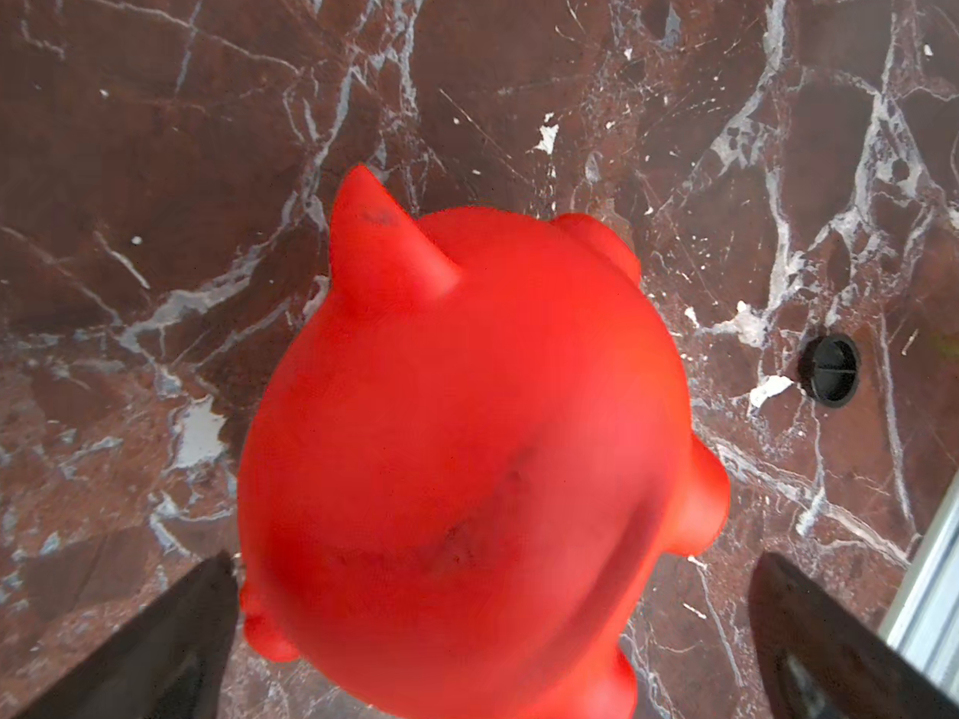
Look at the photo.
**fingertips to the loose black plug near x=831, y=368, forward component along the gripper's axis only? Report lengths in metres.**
0.151m

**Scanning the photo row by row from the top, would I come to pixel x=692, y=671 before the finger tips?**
no

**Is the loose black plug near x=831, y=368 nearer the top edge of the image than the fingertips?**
yes

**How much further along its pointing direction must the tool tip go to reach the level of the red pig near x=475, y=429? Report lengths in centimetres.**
1.2cm

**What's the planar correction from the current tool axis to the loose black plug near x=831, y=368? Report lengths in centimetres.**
17.2cm to the right, 6.0cm down

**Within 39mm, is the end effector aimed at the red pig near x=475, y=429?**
yes

